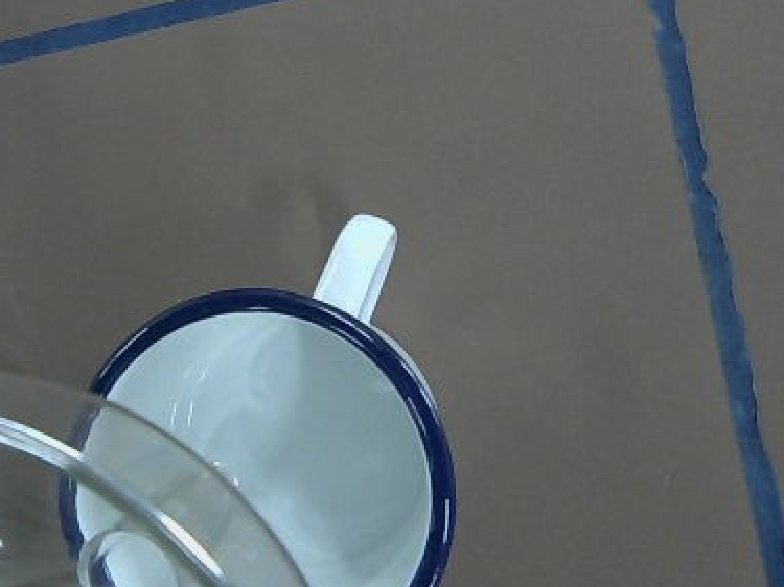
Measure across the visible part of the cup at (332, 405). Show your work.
Real span ≈ 8.9 cm
Edges: (228, 291), (451, 537)
Span in the image = sqrt((451 - 228)^2 + (537 - 291)^2) = 332 px
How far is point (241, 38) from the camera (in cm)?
37.9
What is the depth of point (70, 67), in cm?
39.4
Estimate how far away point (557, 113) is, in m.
0.351
